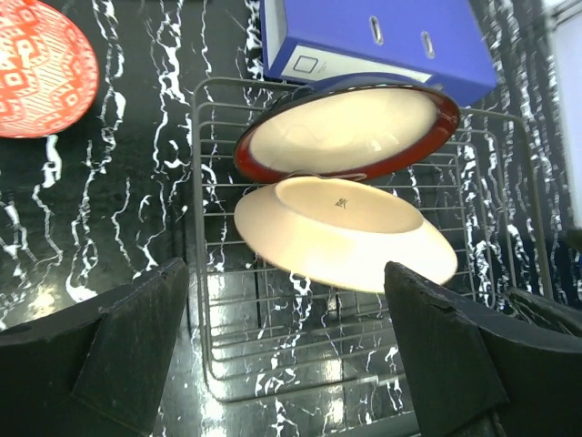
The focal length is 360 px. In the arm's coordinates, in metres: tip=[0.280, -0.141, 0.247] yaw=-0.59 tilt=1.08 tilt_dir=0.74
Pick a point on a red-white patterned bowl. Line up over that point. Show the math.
Red-white patterned bowl: pixel (49, 70)
Where the gripper would land: (195, 274)
Offset right in the image ≈ -0.142 m
Offset up in the image ≈ 0.179 m
Image right, in the arm's axes = (cos(yaw), sin(yaw)) = (cos(-0.59), sin(-0.59)) = (0.831, -0.556)
Image up, in the arm's axes = (-sin(yaw), cos(yaw)) = (0.556, 0.831)
Move = offset right × image right + offset up × image up = -0.142 × (0.831, -0.556) + 0.179 × (0.556, 0.831) = (-0.018, 0.228) m
Target = tip + move = (0.280, -0.141) + (-0.018, 0.228) = (0.262, 0.087) m
Distance to move = √((-0.018)² + 0.228²) = 0.229 m
Lined up to begin with (within 0.02 m)? 0.229 ≥ 0.02, so no
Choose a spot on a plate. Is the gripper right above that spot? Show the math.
Plate: pixel (368, 125)
Where the gripper would land: (195, 274)
Offset right in the image ≈ 0.116 m
Offset up in the image ≈ 0.127 m
Image right, in the arm's axes = (cos(yaw), sin(yaw)) = (cos(-0.59), sin(-0.59)) = (0.831, -0.556)
Image up, in the arm's axes = (-sin(yaw), cos(yaw)) = (0.556, 0.831)
Move = offset right × image right + offset up × image up = 0.116 × (0.831, -0.556) + 0.127 × (0.556, 0.831) = (0.167, 0.041) m
Target = tip + move = (0.280, -0.141) + (0.167, 0.041) = (0.447, -0.100) m
Distance to move = √(0.167² + 0.041²) = 0.172 m
Lined up (within 0.02 m)? 0.172 ≥ 0.02, so no
